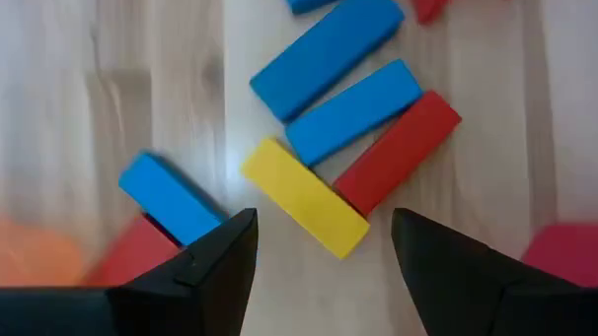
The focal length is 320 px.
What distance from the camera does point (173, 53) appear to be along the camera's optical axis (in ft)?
0.614

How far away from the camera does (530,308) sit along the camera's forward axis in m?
0.051

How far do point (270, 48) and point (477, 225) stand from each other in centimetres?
15.9

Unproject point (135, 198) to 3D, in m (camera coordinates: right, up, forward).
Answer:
(-0.087, -0.016, 0.169)

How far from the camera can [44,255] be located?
0.181 meters

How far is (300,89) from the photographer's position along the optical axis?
17.1 cm

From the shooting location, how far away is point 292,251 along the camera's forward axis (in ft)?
0.607

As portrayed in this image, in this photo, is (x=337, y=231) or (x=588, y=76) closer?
(x=337, y=231)

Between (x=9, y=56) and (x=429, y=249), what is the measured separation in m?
0.246

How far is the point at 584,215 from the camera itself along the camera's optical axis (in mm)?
187

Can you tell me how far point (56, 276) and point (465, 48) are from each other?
272mm

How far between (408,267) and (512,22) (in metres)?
0.180

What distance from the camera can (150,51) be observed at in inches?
7.36

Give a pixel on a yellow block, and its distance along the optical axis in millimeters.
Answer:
(305, 196), 169 millimeters

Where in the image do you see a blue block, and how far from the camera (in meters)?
(354, 109), 0.171 meters

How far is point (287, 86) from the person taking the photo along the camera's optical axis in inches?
6.73

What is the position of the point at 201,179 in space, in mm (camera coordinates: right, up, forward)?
(-57, -7, 185)
